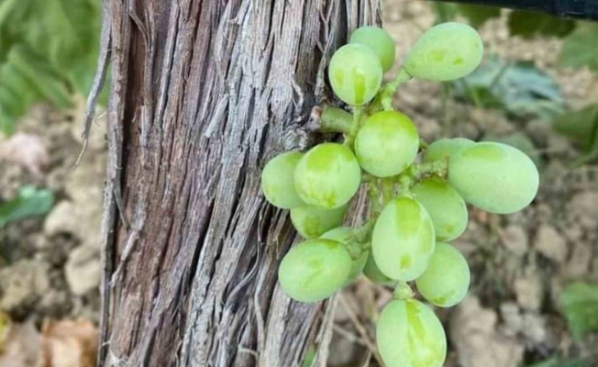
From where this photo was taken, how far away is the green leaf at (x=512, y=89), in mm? The camera is separated from the green leaf at (x=512, y=89) by 791 mm.
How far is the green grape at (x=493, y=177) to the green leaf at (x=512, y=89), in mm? A string stretched from the green grape at (x=493, y=177) to the green leaf at (x=512, y=89) would measure 510 mm.
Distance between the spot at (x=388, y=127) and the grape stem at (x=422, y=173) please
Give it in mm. The distance separating the spot at (x=388, y=127) and the grape stem at (x=422, y=173) is roughly 21 mm.
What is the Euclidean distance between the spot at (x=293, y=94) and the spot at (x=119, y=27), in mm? Between the spot at (x=293, y=94) and the spot at (x=119, y=27), the distance is 52 mm.
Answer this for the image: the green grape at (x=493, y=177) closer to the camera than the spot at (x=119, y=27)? Yes
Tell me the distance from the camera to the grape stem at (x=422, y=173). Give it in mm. The camera is separated from the grape stem at (x=422, y=173) by 305 mm.
